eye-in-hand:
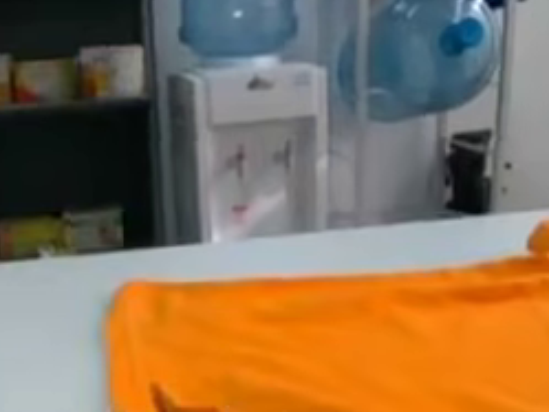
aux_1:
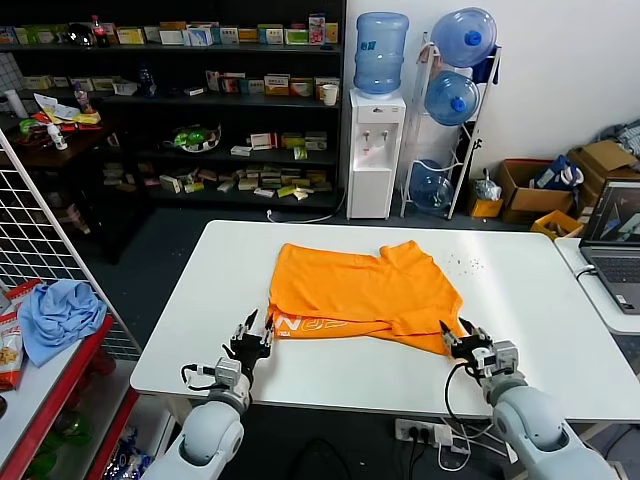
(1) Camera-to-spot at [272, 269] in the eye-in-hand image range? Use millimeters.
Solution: 575
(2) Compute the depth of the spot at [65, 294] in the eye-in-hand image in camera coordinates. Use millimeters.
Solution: 526
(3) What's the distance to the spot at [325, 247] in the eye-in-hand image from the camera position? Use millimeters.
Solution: 630
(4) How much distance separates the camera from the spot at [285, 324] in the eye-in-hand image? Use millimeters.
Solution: 470
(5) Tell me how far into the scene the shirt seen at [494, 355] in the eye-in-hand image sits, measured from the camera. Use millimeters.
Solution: 426
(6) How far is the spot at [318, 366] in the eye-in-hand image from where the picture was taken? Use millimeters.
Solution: 412
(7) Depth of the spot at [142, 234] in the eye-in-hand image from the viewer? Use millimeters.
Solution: 1848
